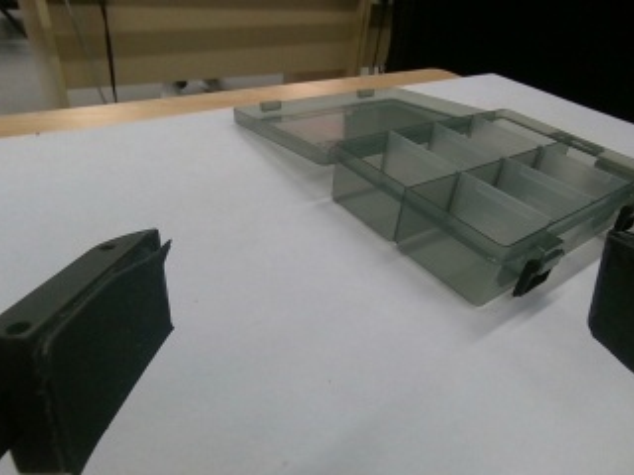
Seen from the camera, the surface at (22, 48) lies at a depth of 273 centimeters.
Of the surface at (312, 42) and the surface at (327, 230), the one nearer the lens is the surface at (327, 230).
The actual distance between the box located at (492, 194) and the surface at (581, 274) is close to 8 centimeters.
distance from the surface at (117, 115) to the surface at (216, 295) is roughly 30 centimeters
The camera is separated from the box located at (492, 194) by 24 centimeters.
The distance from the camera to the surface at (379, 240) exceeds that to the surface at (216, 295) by 5 centimeters.
